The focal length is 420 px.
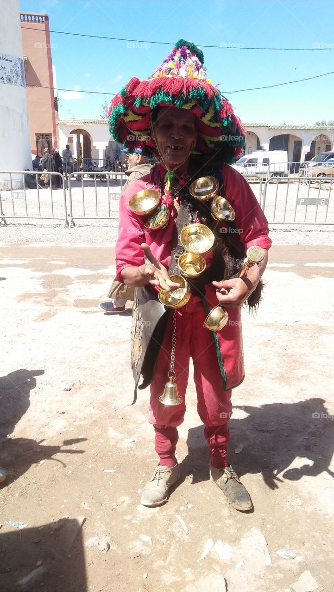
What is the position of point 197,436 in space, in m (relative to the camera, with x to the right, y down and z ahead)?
(0.21, 0.98, 2.91)

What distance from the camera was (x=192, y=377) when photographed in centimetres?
370

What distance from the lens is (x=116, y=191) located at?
1931 centimetres

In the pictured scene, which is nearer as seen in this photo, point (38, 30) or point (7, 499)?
point (7, 499)

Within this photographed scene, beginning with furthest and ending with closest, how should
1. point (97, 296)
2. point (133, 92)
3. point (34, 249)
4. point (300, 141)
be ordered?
1. point (300, 141)
2. point (34, 249)
3. point (97, 296)
4. point (133, 92)

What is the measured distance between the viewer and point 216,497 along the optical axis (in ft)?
7.72

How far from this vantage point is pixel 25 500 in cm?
231

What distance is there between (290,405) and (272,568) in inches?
56.9

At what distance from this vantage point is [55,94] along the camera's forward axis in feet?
123

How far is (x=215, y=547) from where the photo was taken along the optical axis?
202 centimetres

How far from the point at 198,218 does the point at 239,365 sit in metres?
0.79

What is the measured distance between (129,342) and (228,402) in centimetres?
209

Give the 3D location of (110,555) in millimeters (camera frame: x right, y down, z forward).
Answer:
(-271, 1235, 1993)

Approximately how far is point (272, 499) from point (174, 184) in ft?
5.89

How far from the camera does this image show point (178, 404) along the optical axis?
7.06 ft

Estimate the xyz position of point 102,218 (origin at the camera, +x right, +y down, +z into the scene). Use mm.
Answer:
(-1451, -1737, 9375)

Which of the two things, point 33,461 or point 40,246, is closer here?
point 33,461

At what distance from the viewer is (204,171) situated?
6.77 feet

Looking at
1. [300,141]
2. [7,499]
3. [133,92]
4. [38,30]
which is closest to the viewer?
[133,92]

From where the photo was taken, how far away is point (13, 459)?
2.62 m

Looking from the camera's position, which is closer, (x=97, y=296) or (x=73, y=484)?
(x=73, y=484)

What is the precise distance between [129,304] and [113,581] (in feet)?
12.1

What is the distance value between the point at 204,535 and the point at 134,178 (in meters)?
2.83
